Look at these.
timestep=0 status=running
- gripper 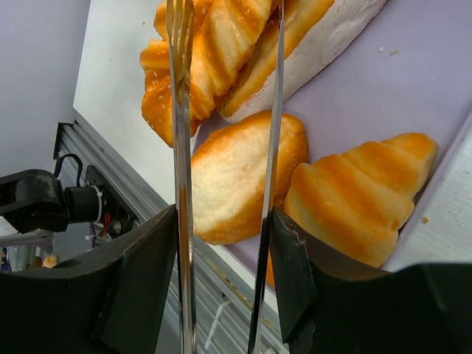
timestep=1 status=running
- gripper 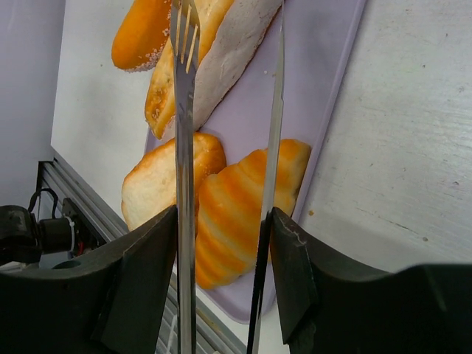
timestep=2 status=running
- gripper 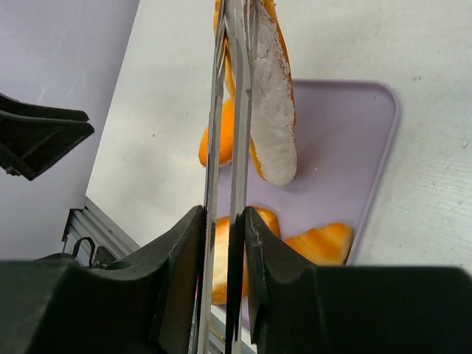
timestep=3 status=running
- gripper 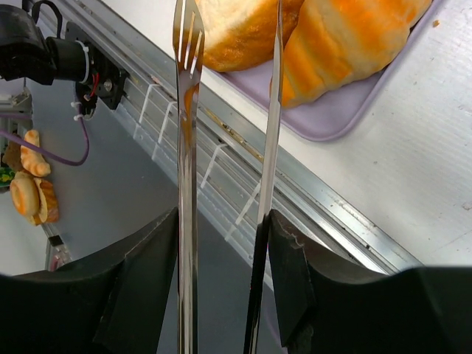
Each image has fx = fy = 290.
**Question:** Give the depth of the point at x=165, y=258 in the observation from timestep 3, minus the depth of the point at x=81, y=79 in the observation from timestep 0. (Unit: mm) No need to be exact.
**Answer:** -503

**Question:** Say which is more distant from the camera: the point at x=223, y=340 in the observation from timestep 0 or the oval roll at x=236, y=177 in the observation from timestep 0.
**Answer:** point at x=223, y=340 in the observation from timestep 0

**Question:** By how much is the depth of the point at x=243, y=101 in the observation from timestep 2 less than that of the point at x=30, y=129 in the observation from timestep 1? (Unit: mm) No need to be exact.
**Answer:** 554

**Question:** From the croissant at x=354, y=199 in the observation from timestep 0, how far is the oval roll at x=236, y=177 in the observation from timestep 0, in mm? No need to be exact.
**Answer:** 87

